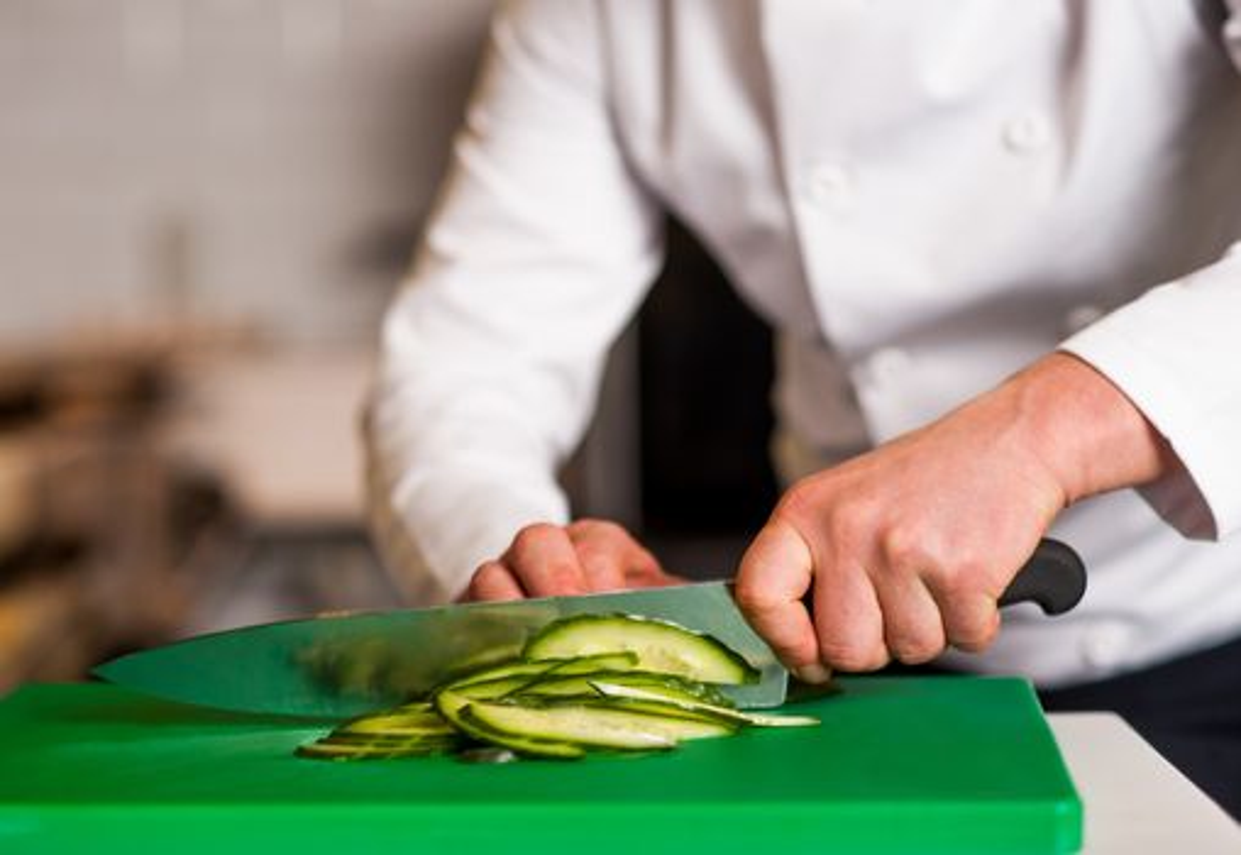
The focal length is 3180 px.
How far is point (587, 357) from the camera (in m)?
1.532
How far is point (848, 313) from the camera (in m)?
1.360
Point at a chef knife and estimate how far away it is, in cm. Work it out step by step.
Location: (462, 643)
Edges: (96, 673), (1078, 585)
Size in pixels = √((1078 − 96)² + (673 − 585)²) = 986 px
Real size ≈ 36.0 cm
Depth = focal length × real size ÷ size in pixels = 3180 × 36.0 ÷ 986 = 116.1 cm
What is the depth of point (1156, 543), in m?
1.326
